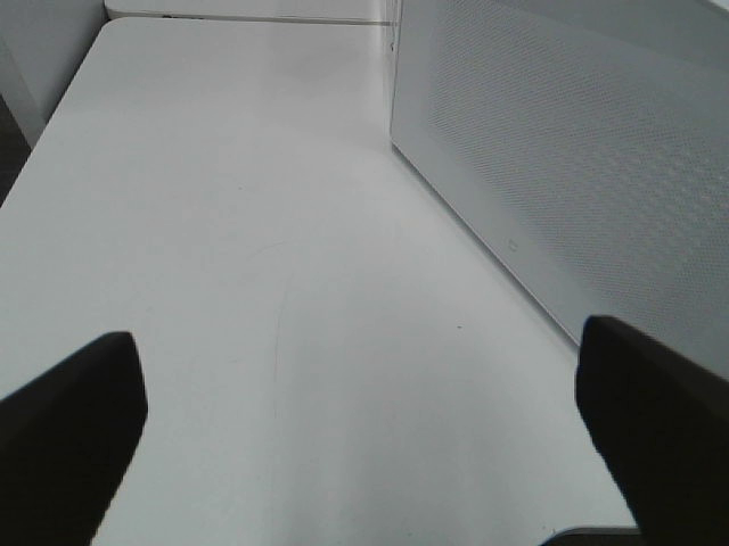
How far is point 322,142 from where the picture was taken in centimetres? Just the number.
55.1
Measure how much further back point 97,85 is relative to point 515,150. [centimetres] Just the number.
21.4
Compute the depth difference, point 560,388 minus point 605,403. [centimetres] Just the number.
27.9
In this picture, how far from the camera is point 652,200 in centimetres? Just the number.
30.3
